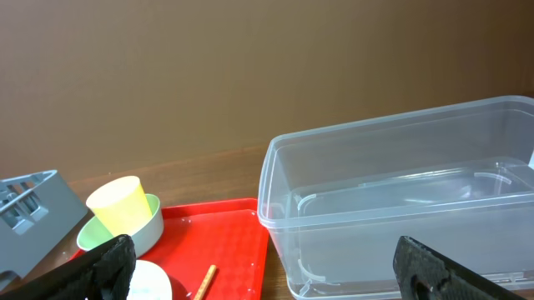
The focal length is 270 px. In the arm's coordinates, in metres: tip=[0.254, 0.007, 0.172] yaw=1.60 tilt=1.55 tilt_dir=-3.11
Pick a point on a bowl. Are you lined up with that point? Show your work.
Bowl: pixel (93, 236)
Going straight down, the gripper lands: below the picture
Offset right in the picture ~ -0.291 m
Offset up in the picture ~ 0.224 m
Picture right, in the arm's axes = (cos(yaw), sin(yaw)) = (cos(1.60), sin(1.60)) = (-0.029, 1.000)
Picture up, in the arm's axes = (-sin(yaw), cos(yaw)) = (-1.000, -0.029)
Move = offset right * picture right + offset up * picture up = -0.291 * (-0.029, 1.000) + 0.224 * (-1.000, -0.029) = (-0.216, -0.297) m
New position = tip + move = (0.254, 0.007) + (-0.216, -0.297) = (0.038, -0.290) m
Distance to move = sqrt((-0.216)**2 + (-0.297)**2) = 0.367 m
Lined up (within 0.02 m)? 0.367 >= 0.02, so no
